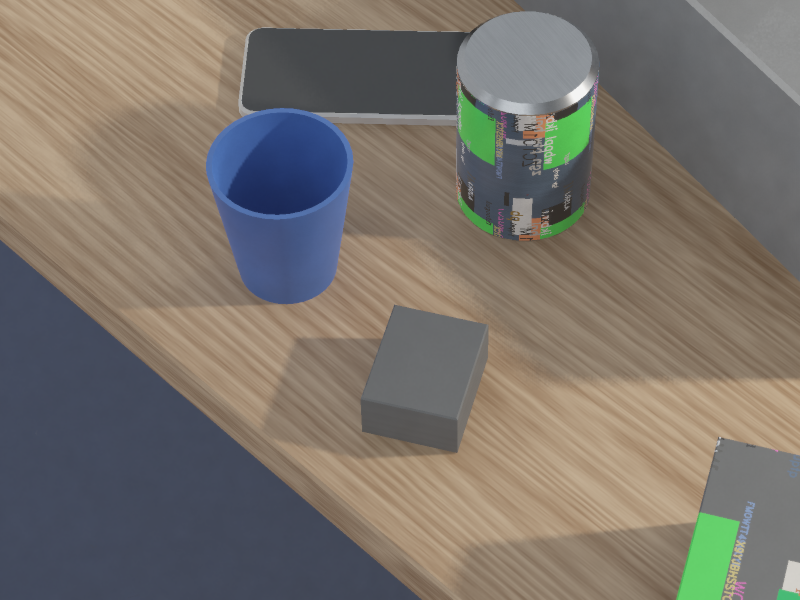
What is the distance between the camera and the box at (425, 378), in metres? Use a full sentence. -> In this image, the depth of the box at (425, 378) is roughly 1.20 m.
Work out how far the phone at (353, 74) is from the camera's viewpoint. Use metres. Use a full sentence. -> The phone at (353, 74) appears at a camera distance of 1.36 m.
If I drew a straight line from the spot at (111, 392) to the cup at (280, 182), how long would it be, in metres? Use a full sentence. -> The spot at (111, 392) and the cup at (280, 182) are 0.95 m apart.
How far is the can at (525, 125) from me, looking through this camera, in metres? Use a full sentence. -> Measured from the camera, the can at (525, 125) is 1.22 m away.
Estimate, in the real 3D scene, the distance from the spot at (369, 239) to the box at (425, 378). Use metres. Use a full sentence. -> The distance of the spot at (369, 239) from the box at (425, 378) is about 0.12 m.
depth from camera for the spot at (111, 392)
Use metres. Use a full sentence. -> Measured from the camera, the spot at (111, 392) is 2.20 m away.
